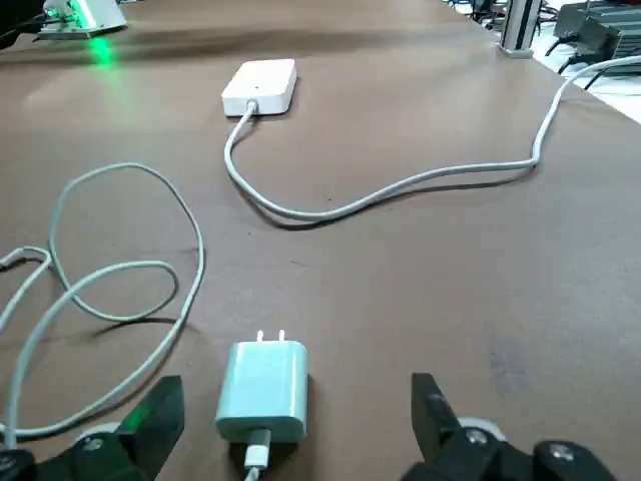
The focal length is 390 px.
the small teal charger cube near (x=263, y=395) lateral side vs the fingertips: left
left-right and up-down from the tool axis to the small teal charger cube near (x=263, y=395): left 1.9 centimeters and down 2.1 centimeters
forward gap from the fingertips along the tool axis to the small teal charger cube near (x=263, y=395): 2.6 centimeters
